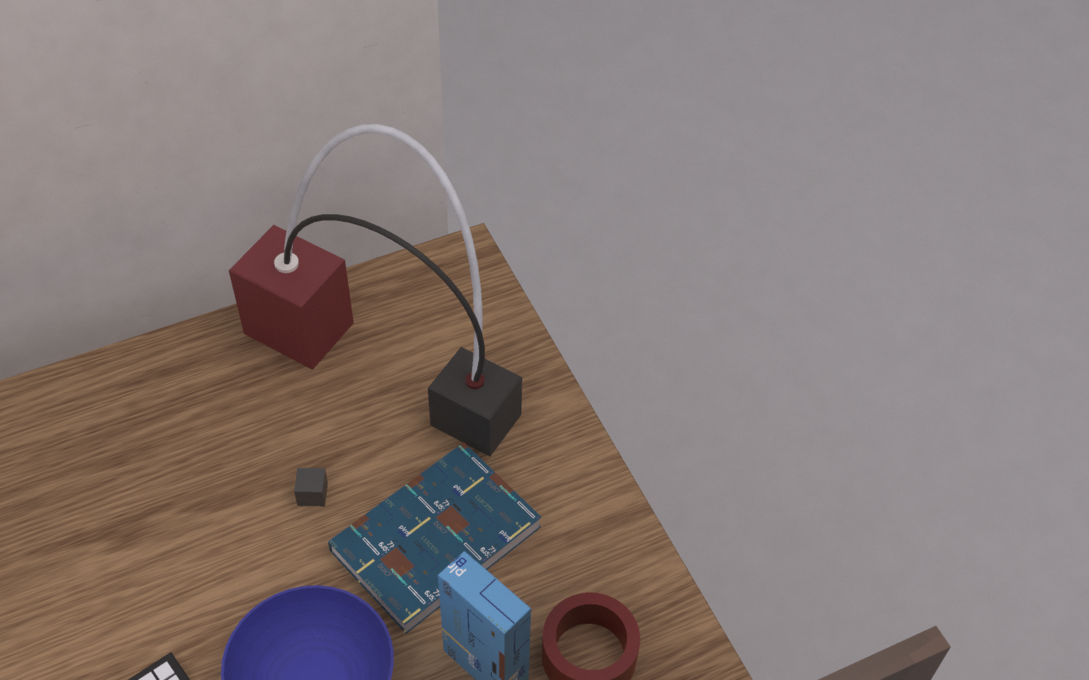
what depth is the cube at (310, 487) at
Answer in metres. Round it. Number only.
1.6
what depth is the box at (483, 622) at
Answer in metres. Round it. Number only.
1.3
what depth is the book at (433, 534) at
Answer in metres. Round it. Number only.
1.6
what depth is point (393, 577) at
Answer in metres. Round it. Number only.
1.5
